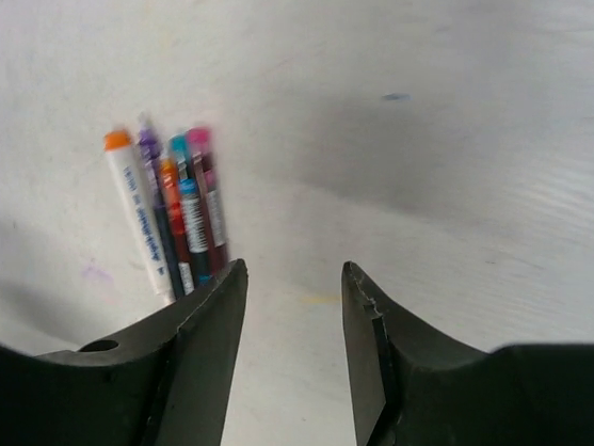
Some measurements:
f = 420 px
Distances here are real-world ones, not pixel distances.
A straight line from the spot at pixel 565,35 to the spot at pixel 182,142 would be 156 millimetres long.
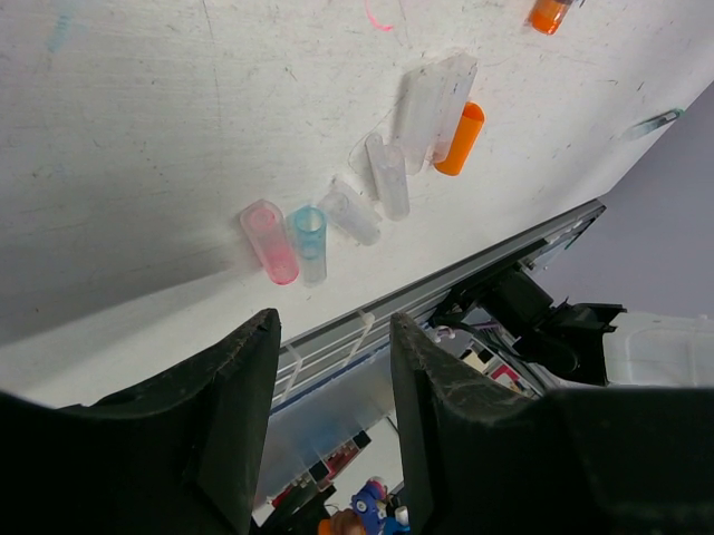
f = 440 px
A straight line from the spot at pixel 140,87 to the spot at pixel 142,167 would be 20 millimetres long.
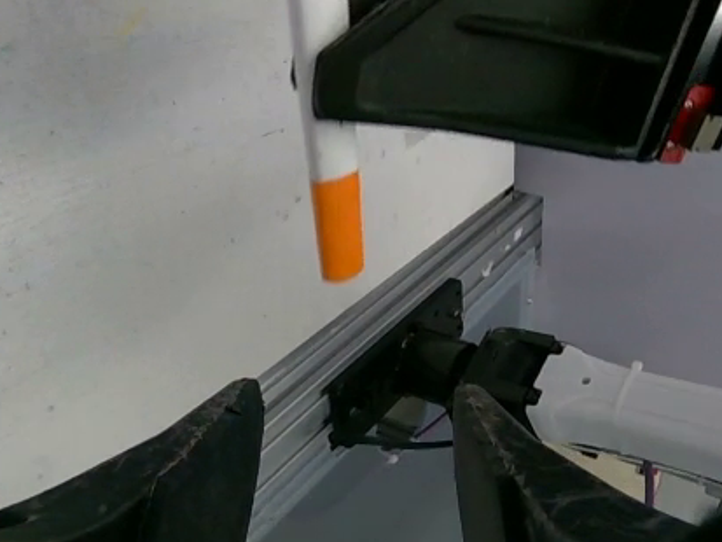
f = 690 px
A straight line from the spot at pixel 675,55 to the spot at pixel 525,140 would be 37 millimetres long.
